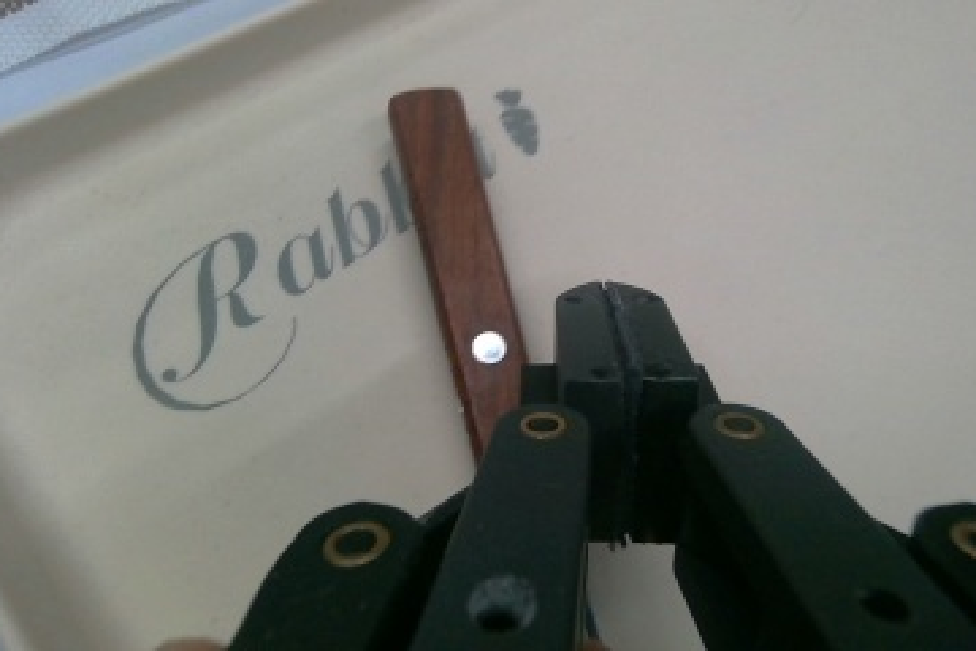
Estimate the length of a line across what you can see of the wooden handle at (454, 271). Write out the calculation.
True span ~ 1.5 cm
Endpoints: (428, 278), (499, 260)
Span in the image = sqrt((499 - 428)**2 + (278 - 260)**2) = 73 px
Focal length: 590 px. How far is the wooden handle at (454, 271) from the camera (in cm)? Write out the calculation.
Distance from the camera = focal length * true span / span in the image = 590 * 1.5 / 73 = 12.1 cm
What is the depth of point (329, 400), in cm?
11.2
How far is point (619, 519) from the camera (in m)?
0.083
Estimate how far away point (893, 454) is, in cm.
12.9
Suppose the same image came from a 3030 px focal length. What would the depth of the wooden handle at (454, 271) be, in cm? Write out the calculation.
Distance from the camera = focal length * true span / span in the image = 3030 * 1.5 / 73 = 62.3 cm
